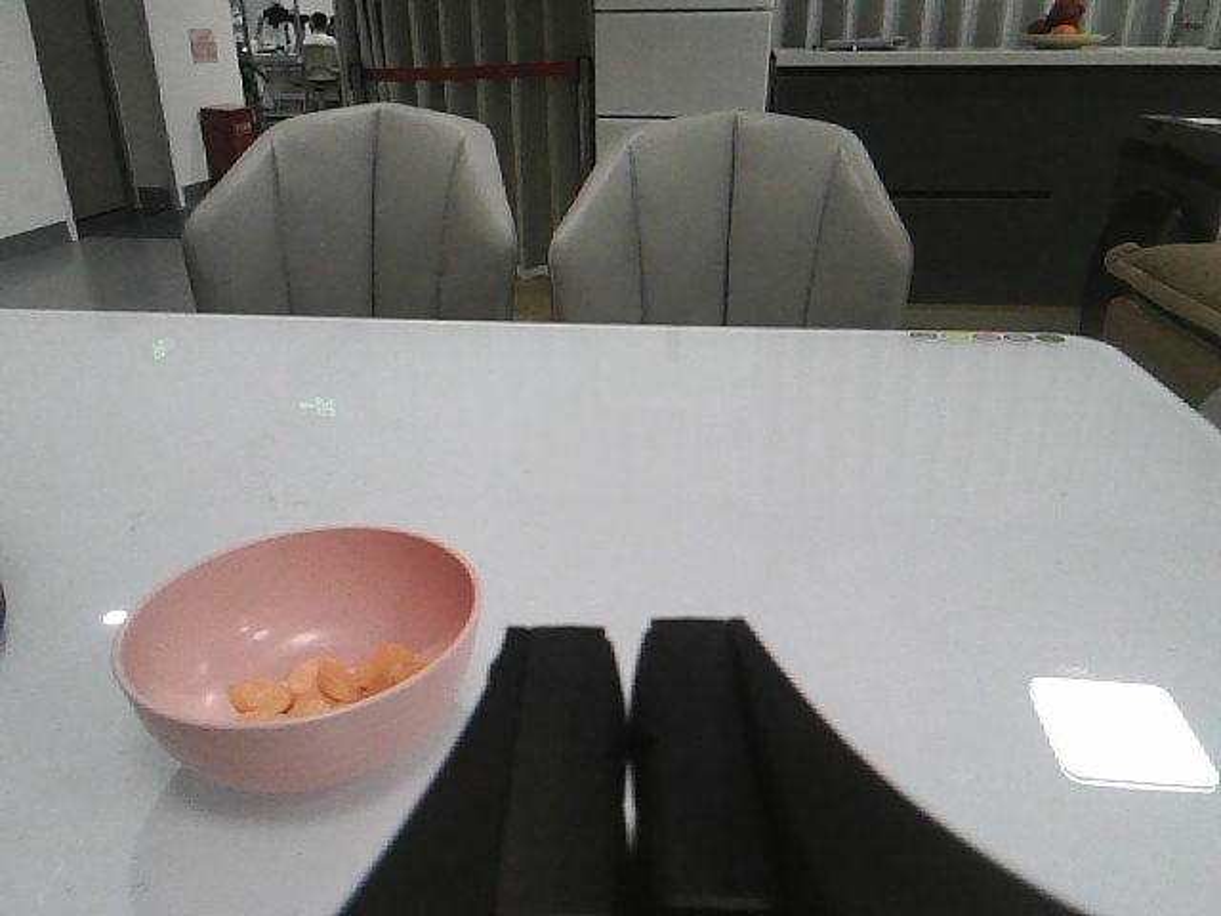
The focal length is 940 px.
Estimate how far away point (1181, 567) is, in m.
0.510
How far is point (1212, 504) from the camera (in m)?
0.578
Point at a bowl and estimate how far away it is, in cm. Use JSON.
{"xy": [277, 602], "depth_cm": 40.8}
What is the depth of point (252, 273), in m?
1.378
